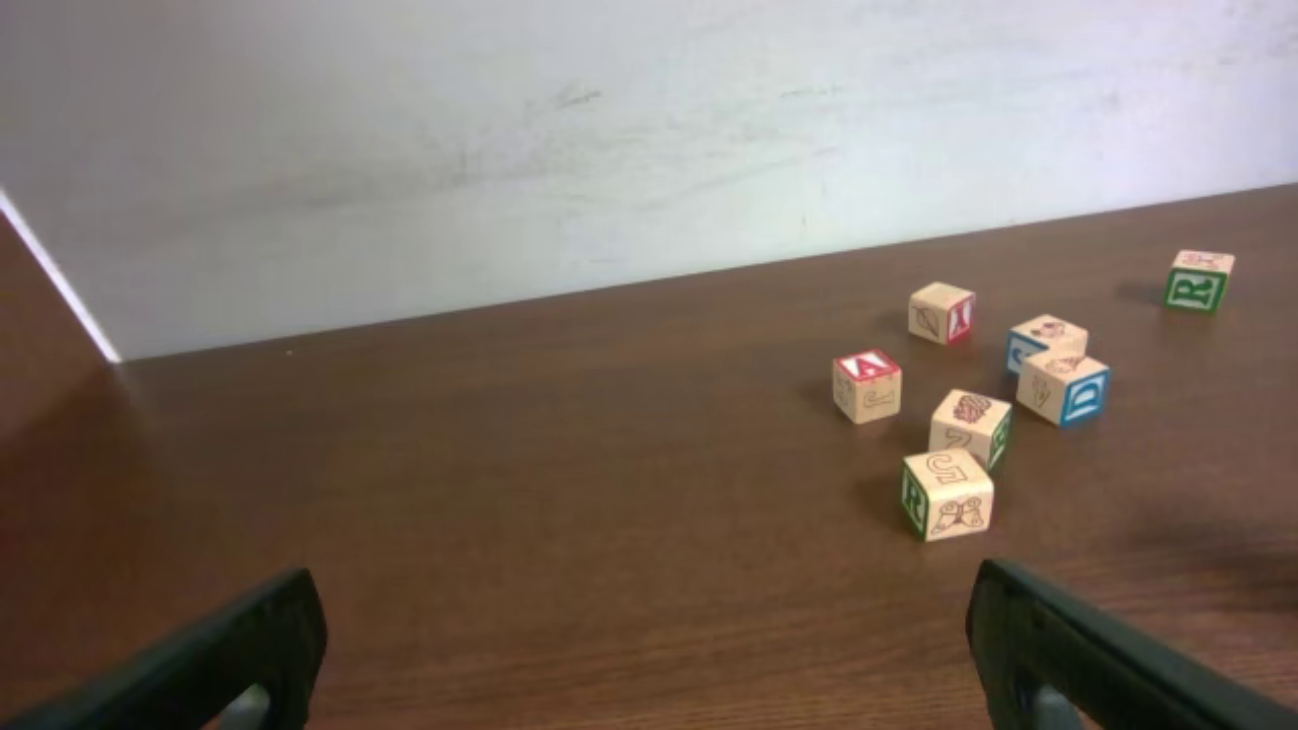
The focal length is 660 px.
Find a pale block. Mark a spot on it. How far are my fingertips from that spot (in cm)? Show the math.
Where the fingertips would meet: pixel (644, 600), depth ≈ 9.5 cm
Pale block: pixel (970, 416), depth ≈ 33.8 cm
Ahead = object depth - fingertip depth = 33.8 - 9.5 = 24.3 cm
Right of the fingertips ≈ 16.6 cm
Down from the fingertips ≈ -0.8 cm
Total distance = √(ahead² + right² + down²) = √(24.3² + 16.6² + (-0.8)²) = 29.4 cm
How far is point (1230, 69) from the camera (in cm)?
55.0
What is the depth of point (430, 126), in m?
0.57
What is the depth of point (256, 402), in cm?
54.5
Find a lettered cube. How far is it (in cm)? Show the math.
Location: (948, 493)
Edges: (902, 501), (992, 486)
Size in the image = √((992 - 902)² + (501 - 486)²) = 91 px
True size ≈ 4.1 cm
Depth = focal length × true size / size in the image = 660 × 4.1 / 91 = 29.7 cm
